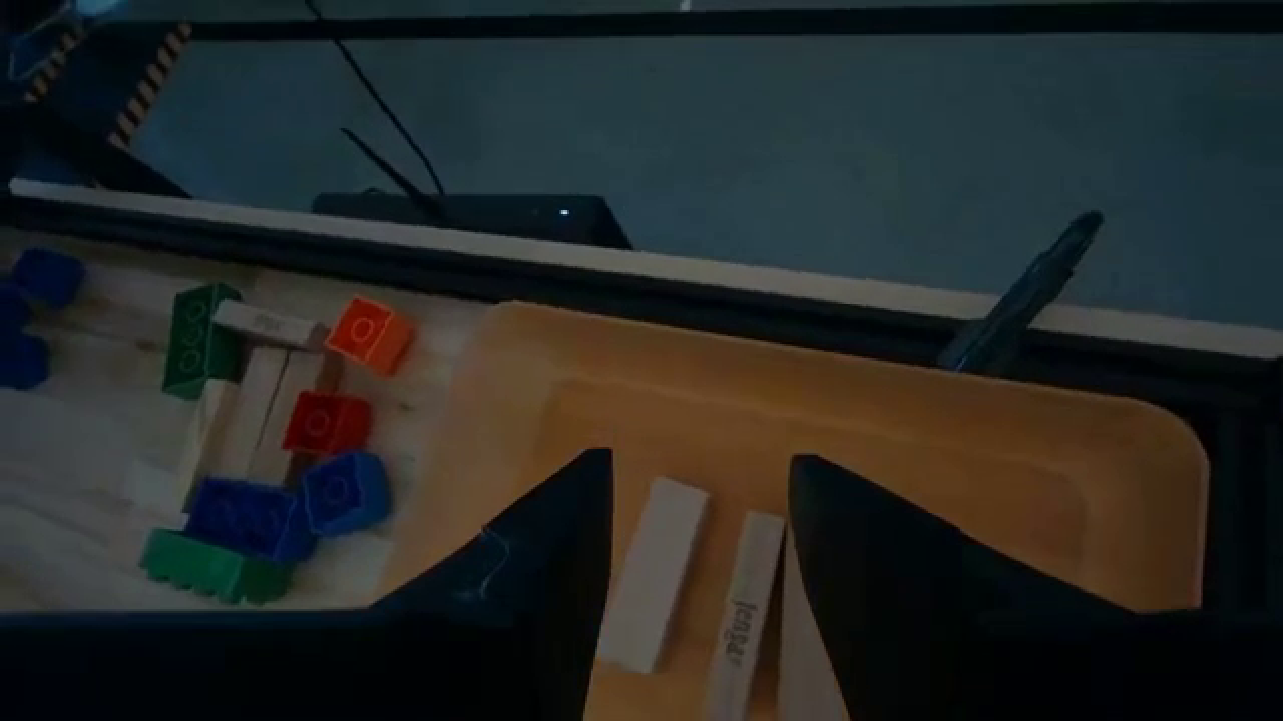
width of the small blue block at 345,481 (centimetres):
4
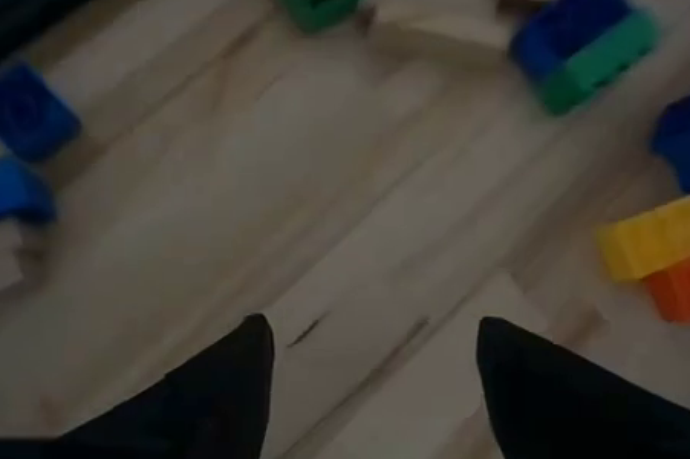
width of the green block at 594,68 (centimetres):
2
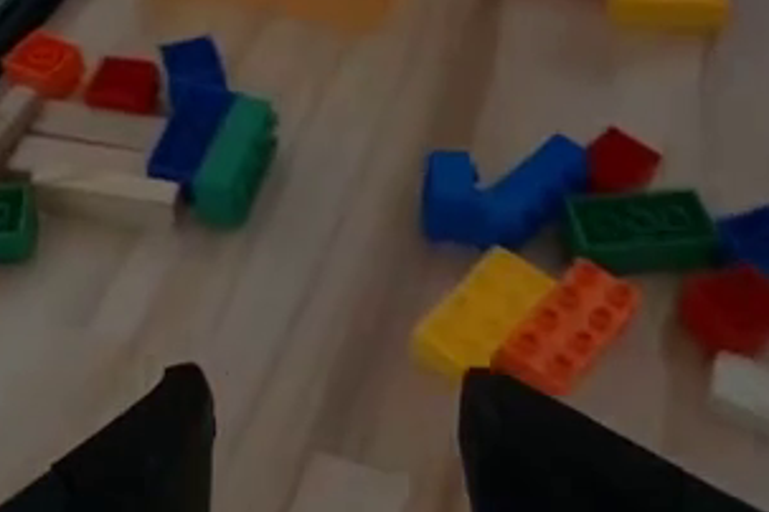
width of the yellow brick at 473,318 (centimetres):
3
